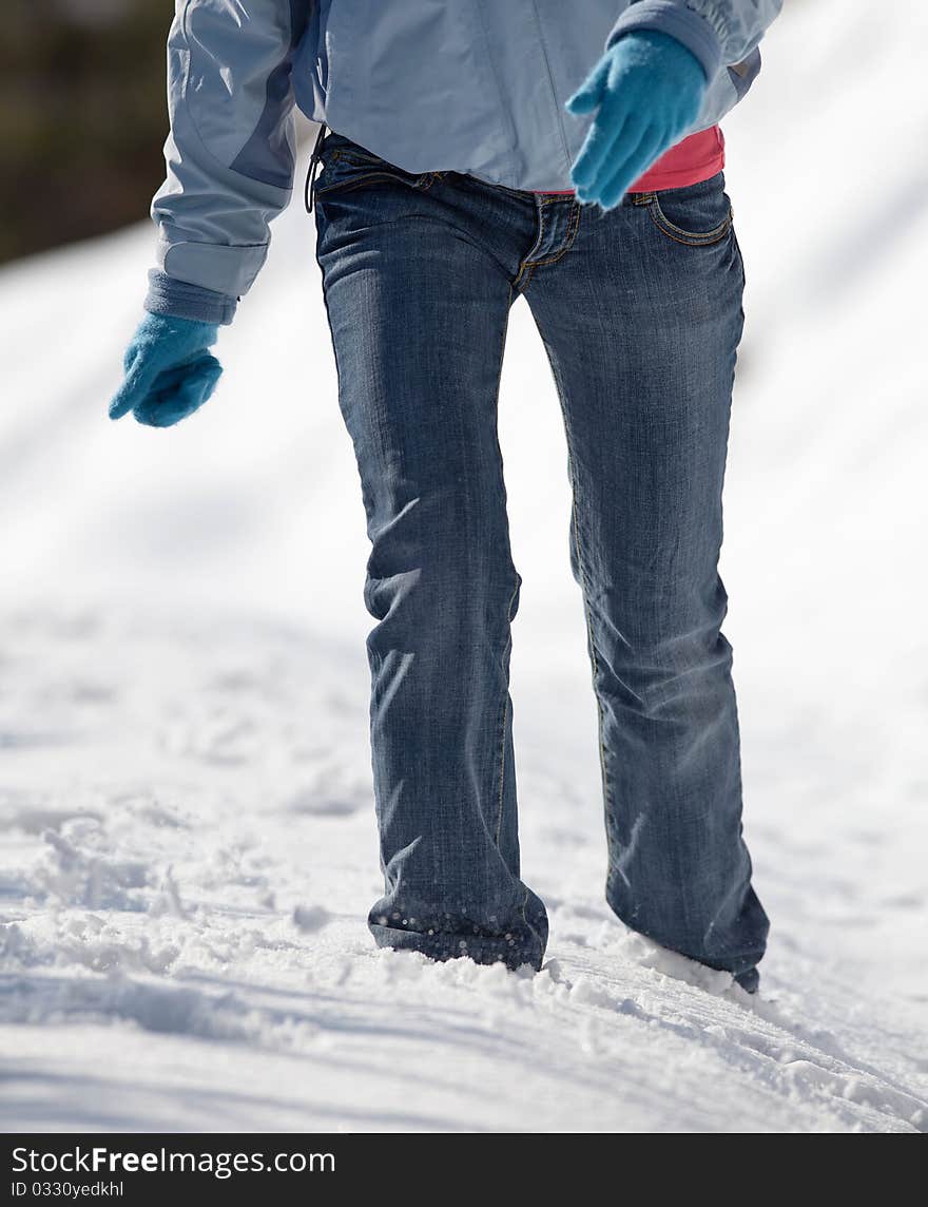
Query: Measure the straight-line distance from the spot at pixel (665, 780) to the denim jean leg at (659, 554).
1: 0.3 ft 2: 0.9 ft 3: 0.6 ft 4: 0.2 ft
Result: 2
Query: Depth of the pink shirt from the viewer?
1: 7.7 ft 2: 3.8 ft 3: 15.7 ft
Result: 1
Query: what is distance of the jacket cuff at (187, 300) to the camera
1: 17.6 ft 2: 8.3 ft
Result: 2
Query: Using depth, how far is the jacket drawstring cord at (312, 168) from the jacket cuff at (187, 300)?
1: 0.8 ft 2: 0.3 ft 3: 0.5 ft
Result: 1
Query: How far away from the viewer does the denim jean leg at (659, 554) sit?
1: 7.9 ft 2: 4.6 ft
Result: 1
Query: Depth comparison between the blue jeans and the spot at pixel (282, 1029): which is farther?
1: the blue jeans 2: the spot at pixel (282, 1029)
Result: 1
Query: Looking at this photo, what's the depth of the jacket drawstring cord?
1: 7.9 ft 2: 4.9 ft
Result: 1
